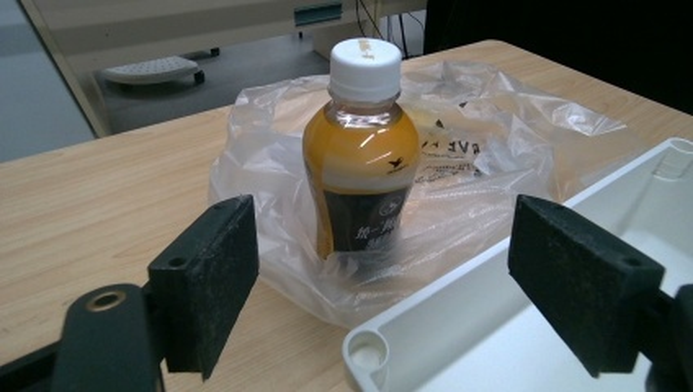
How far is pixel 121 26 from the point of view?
44.14 inches

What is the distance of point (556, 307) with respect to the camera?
0.083 m

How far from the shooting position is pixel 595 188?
0.217 m

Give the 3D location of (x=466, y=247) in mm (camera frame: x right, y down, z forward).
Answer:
(60, 26, 178)

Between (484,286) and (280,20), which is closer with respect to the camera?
(484,286)

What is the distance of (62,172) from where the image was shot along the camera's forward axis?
1.126ft

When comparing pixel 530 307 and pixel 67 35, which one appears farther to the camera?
pixel 67 35

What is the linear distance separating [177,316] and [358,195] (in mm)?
108

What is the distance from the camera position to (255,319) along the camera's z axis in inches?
9.31

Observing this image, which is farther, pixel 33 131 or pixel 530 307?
pixel 33 131

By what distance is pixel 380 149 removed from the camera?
15.5 cm

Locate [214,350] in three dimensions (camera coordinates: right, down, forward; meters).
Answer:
(-0.028, 0.033, 0.075)

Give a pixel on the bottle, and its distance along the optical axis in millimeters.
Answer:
(363, 154), 155 millimeters

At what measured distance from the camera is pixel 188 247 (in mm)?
72

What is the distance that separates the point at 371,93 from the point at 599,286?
10.4 cm

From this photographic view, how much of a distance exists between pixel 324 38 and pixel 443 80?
5.869 feet

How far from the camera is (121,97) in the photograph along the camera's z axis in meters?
1.655

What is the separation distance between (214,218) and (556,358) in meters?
0.232
